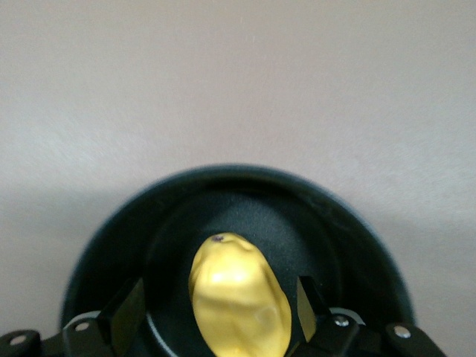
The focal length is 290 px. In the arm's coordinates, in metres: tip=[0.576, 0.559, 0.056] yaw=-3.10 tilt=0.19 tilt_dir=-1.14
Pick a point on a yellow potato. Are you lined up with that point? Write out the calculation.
Yellow potato: at (238, 297)
Where the gripper would land: (222, 281)
Gap right in the image ≈ 0.009 m
Gap up in the image ≈ -0.009 m
Image right, in the arm's axes = (cos(yaw), sin(yaw)) = (cos(-3.10), sin(-3.10)) = (-0.999, -0.042)
Image up, in the arm's axes = (-sin(yaw), cos(yaw)) = (0.042, -0.999)
Move = gap right · image right + gap up · image up = 0.009 · (-0.999, -0.042) + (-0.009) · (0.042, -0.999) = (-0.009, 0.009) m
Goal = tip + move = (0.576, 0.559) + (-0.009, 0.009) = (0.567, 0.568) m
Length of the move = √((-0.009)² + 0.009²) = 0.013 m
Lined up (within 0.02 m)? 0.013 < 0.02, so yes
